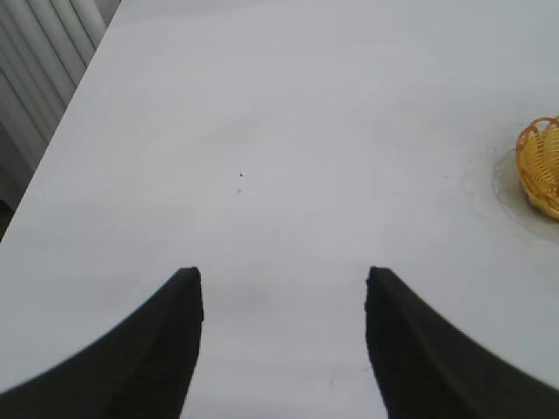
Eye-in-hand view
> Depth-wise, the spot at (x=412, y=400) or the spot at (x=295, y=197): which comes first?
The spot at (x=412, y=400) is in front.
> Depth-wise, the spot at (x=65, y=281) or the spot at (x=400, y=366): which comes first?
The spot at (x=400, y=366) is in front.
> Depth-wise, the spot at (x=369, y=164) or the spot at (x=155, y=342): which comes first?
The spot at (x=155, y=342) is in front.
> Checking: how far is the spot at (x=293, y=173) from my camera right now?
Roughly 17.3 inches from the viewpoint.
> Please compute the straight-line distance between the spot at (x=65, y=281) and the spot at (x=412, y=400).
I get 13.9 inches.
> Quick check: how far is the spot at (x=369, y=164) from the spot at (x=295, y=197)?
Around 3.3 inches, point to point.
